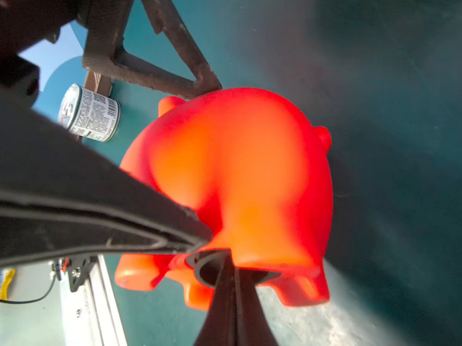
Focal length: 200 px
Estimate the camera's range to the glossy red piggy bank. Answer in a sentence. The camera depth at the glossy red piggy bank is 3.5 in.
What vertical jog, in the tool frame, puts the fingertips in line with the glossy red piggy bank? Answer in a sentence. Measured in the wrist cam image, the glossy red piggy bank's vertical distance from the end effector's aim line is 2.0 in up.
